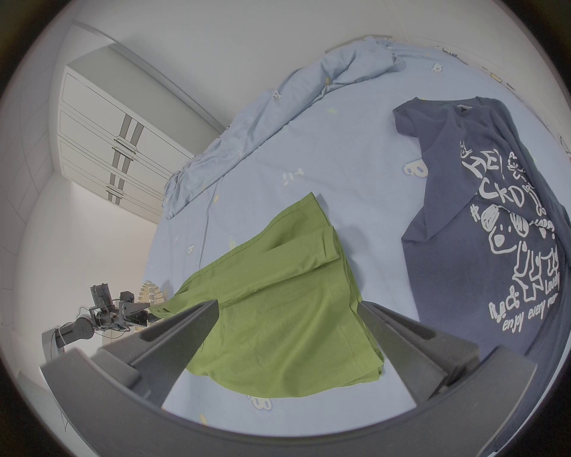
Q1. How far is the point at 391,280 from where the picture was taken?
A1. about 14.7 cm

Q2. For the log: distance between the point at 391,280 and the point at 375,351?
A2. about 7.9 cm

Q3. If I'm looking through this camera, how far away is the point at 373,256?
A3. about 16.9 cm

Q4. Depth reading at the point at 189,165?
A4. about 85.0 cm

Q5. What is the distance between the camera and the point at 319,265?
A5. about 18.0 cm

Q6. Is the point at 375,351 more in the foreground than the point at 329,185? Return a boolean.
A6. true

